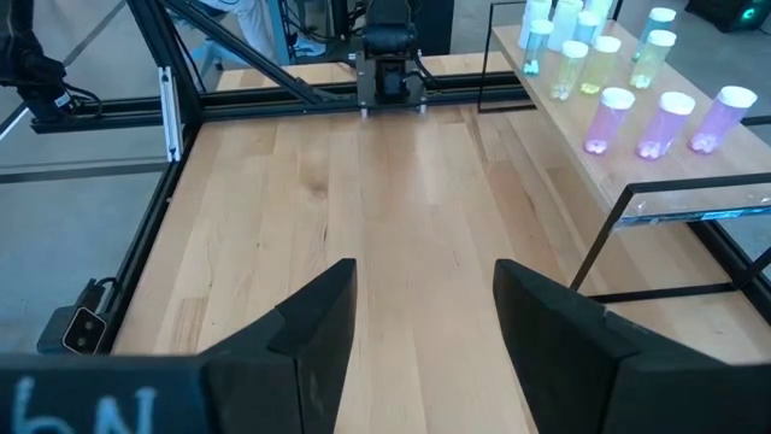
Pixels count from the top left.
Operator: What's the sideways correction so the jaws line up with the pink bottle at (735,100)?
Robot: right 0.307 m
Operator: What up/down adjustment of the end effector, in its own frame, centers it on the pink bottle at (735,100)?
Robot: up 0.031 m
Operator: how far ahead along the gripper direction is the pink bottle at (735,100)
Robot: 0.265 m
